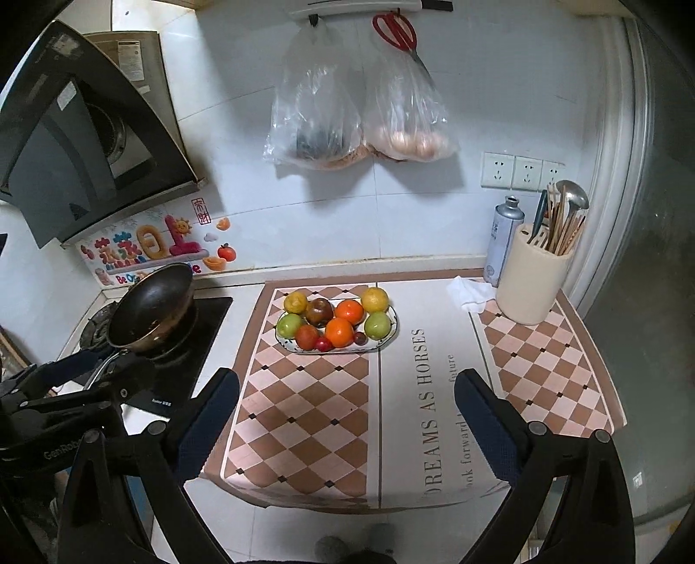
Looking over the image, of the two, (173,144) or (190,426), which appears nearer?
(190,426)

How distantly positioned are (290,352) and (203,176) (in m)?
0.487

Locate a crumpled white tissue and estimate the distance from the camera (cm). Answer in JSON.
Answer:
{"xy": [471, 295], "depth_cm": 62.3}

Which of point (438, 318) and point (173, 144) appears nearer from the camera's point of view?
point (173, 144)

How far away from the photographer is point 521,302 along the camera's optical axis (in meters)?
0.516

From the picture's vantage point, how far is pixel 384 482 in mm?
353

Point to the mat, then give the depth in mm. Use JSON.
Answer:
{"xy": [303, 411], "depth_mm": 469}

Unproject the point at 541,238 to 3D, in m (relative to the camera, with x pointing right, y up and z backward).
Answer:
(0.423, 0.122, -0.462)

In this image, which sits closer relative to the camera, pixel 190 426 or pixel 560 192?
pixel 190 426

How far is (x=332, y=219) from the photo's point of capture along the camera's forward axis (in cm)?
65.2

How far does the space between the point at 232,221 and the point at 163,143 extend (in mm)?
300

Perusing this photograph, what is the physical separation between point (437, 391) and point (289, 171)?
0.567 meters

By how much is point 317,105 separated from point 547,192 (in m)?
0.493

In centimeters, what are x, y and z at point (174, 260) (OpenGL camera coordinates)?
(-56.6, 11.2, -75.0)

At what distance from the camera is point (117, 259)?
2.446 feet

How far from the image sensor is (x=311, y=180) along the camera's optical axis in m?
0.581

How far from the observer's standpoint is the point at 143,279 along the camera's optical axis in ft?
2.123

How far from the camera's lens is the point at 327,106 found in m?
0.378

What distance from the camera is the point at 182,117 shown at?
44.7 cm
